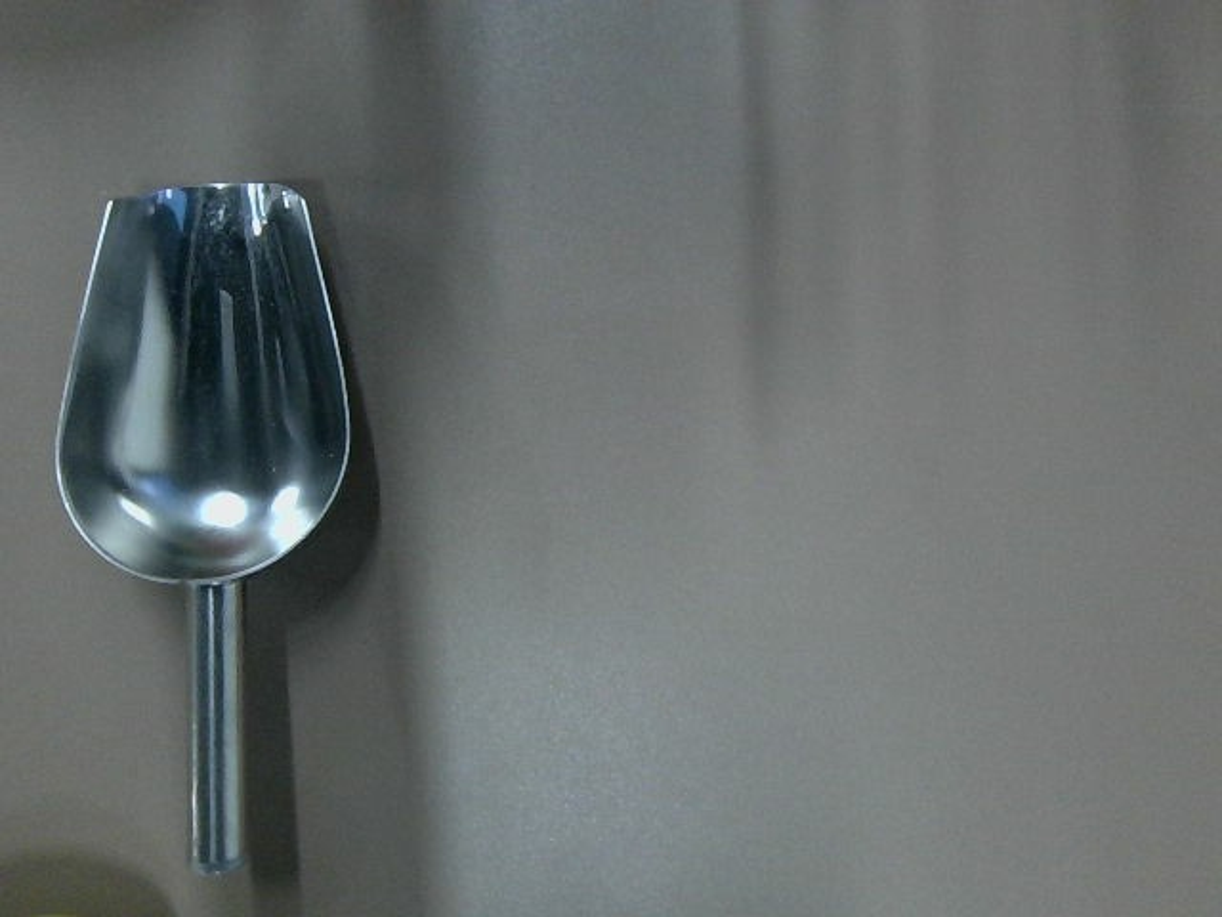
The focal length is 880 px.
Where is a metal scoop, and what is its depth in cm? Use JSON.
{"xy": [201, 449], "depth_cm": 29.6}
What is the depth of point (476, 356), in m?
0.33
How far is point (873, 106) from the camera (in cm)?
33.5
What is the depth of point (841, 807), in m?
0.34
